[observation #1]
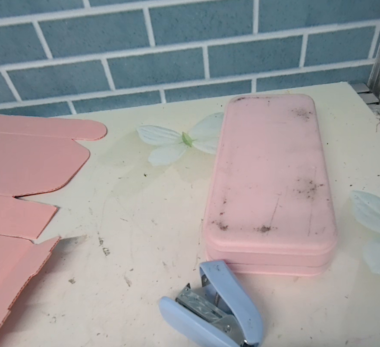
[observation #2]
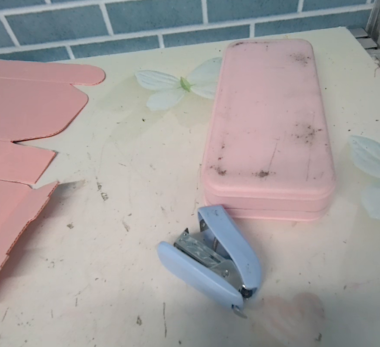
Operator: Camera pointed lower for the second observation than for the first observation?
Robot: yes
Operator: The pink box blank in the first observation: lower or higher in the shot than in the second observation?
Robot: lower
